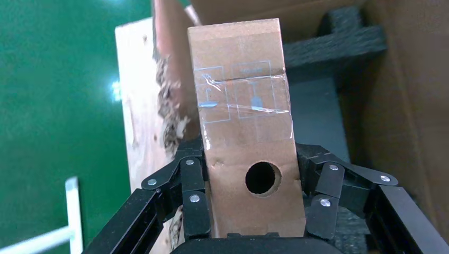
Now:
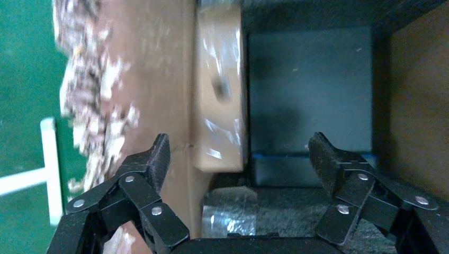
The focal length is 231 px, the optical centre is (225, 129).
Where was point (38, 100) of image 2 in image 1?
[104, 156]
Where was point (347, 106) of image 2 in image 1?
[330, 129]
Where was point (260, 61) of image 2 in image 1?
hidden
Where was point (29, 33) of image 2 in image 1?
[98, 110]
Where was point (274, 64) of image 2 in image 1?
hidden
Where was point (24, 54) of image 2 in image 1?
[94, 125]
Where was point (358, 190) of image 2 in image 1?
on the gripper
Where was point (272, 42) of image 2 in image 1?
hidden
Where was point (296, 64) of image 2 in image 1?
hidden
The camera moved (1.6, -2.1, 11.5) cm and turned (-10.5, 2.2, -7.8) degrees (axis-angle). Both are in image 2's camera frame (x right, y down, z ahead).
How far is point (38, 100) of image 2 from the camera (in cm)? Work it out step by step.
Match in image 1: (104, 156)
Lens distortion: small
Without the rotation = (104, 156) rotated by (10.5, -2.2, 7.8) degrees = (93, 96)
Parallax in x = 93 - 38 = 55 px
Pixels from centre = 93 - 225 = -132 px
Depth = (focal length * move right - pixels from centre * move ahead) / parallax = (231 * 1.6 - (-132) * 11.5) / 55 = (369.6 - (-1518)) / 55 = 1887.6 / 55 = 34.3 cm
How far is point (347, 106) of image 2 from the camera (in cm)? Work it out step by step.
Match in image 1: (330, 129)
Lens distortion: small
Without the rotation = (330, 129) rotated by (10.5, -2.2, 7.8) degrees = (322, 100)
Parallax in x = 322 - 347 = -25 px
Pixels from centre = 322 - 225 = 97 px
Depth = (focal length * move right - pixels from centre * move ahead) / parallax = (231 * 1.6 - 97 * 11.5) / (-25) = (369.6 - 1115.5) / (-25) = -745.9 / (-25) = 29.8 cm
